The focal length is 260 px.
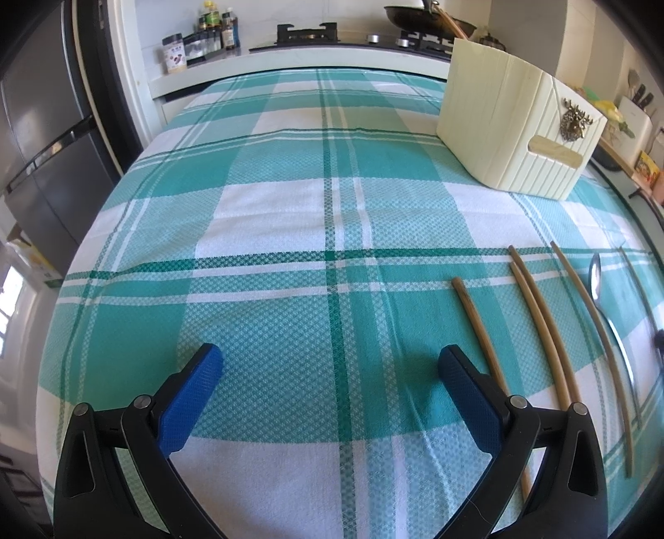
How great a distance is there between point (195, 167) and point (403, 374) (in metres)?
0.23

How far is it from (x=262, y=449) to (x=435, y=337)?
9.5cm

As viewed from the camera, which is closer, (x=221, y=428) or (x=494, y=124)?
(x=221, y=428)

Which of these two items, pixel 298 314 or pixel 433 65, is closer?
pixel 298 314

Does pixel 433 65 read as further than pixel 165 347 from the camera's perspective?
Yes

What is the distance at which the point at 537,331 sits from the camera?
0.12 metres

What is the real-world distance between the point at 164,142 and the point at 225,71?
337 millimetres

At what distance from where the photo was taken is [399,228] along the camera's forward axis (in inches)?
6.13

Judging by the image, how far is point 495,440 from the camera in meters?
0.05

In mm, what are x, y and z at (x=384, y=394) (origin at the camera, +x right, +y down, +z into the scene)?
(24, 52, 101)

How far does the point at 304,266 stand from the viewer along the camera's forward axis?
0.454 feet

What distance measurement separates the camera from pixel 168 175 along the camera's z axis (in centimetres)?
19.7

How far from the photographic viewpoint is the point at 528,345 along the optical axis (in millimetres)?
110

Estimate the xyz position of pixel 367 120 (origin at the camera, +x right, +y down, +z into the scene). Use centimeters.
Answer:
(4.3, -18.1, 25.9)

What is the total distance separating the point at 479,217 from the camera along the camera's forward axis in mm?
167

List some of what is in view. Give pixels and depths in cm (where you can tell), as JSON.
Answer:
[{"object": "spoon", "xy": [595, 277]}, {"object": "fridge", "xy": [37, 137]}, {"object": "holder", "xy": [511, 125], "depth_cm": 13.8}, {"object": "chopsticks", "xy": [538, 316], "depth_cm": 11.7}]

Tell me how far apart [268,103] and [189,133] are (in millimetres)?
120

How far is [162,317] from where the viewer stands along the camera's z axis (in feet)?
0.39
